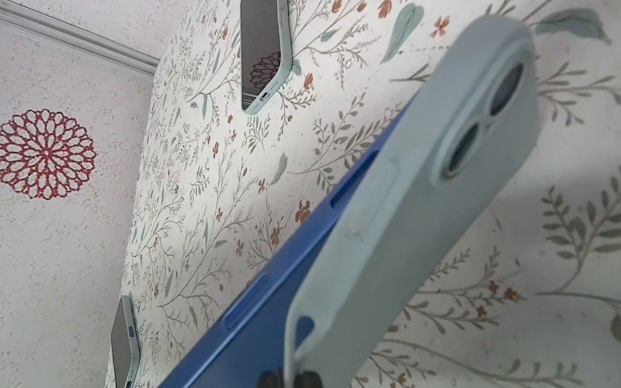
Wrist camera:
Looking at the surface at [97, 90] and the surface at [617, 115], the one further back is the surface at [97, 90].
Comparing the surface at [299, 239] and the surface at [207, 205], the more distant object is the surface at [207, 205].
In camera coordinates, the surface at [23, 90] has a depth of 0.722 m.
